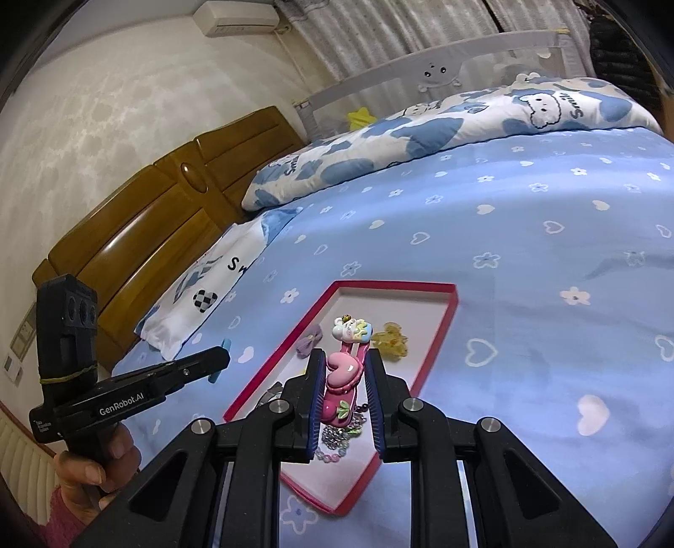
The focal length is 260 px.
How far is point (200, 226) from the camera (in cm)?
103.1
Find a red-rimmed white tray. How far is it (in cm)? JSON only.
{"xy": [424, 307], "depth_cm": 33.1}
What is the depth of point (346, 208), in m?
0.735
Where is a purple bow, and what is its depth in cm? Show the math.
Location: (314, 335)
Endpoints: (297, 356), (319, 325)
Size in the image = √((319 - 297)² + (356 - 325)²) = 38 px
Actual size ≈ 5.4 cm
Depth = focal length · actual size / size in the image = 260 · 5.4 / 38 = 36.9 cm
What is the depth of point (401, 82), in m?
1.118
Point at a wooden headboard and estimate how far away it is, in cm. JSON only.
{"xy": [162, 219], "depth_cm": 89.2}
